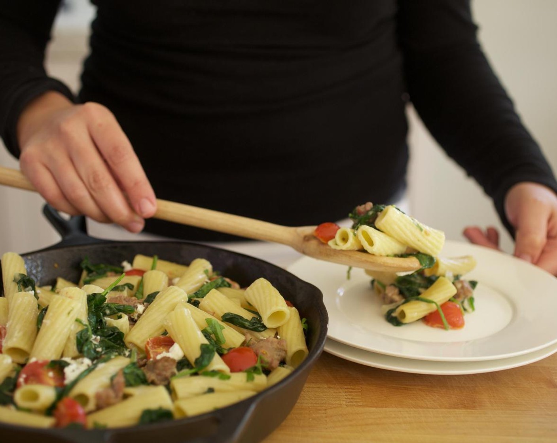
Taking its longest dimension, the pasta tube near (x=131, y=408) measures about 5 cm.
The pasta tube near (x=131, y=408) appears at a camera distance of 52 cm.
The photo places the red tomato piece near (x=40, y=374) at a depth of 54 cm.
